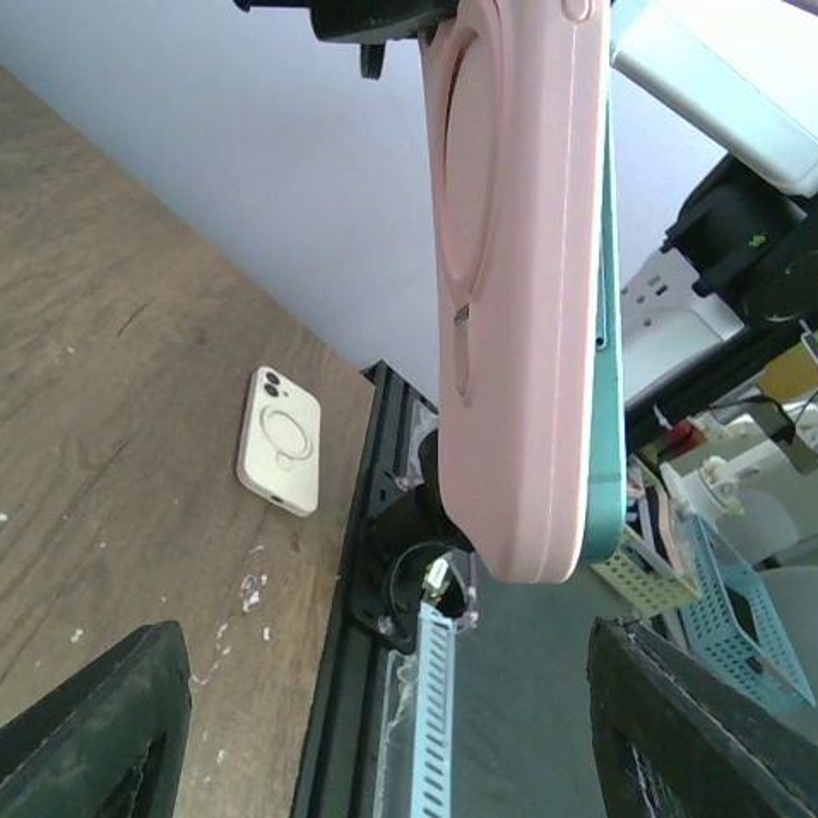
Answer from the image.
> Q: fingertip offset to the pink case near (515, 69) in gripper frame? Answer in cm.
1.8 cm to the right, 7.6 cm up, 3.6 cm forward
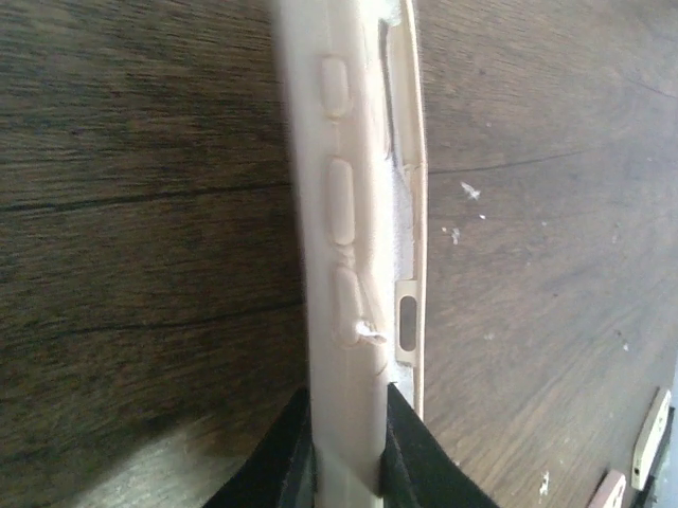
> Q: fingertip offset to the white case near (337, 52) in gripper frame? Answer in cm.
0.2 cm to the left, 7.4 cm up, 0.8 cm forward
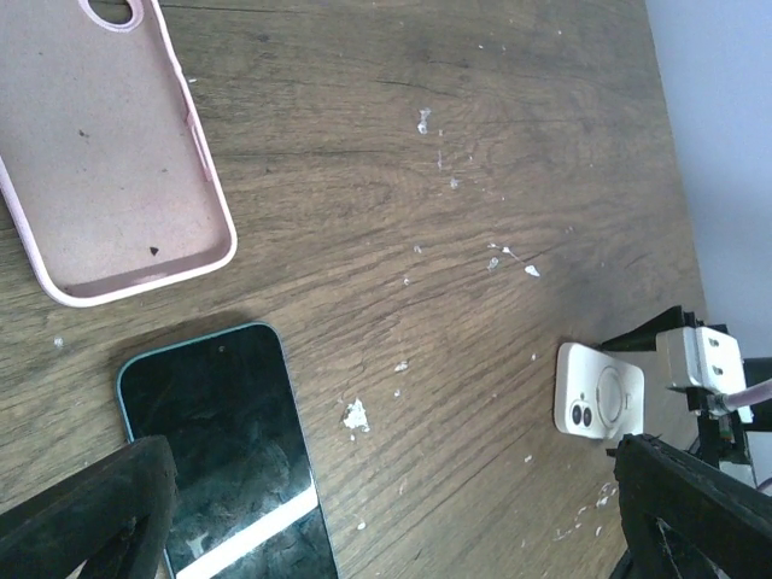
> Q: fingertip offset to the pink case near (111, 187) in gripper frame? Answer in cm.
11.4 cm to the left, 3.1 cm up, 11.9 cm forward
